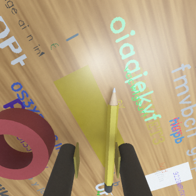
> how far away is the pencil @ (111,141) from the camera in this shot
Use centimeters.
about 10.7 centimeters
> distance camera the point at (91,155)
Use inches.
about 4.7 inches
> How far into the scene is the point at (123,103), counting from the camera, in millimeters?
about 105 millimeters
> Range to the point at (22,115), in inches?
about 3.8 inches
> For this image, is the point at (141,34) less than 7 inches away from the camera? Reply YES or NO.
YES
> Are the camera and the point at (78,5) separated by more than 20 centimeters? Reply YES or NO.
NO
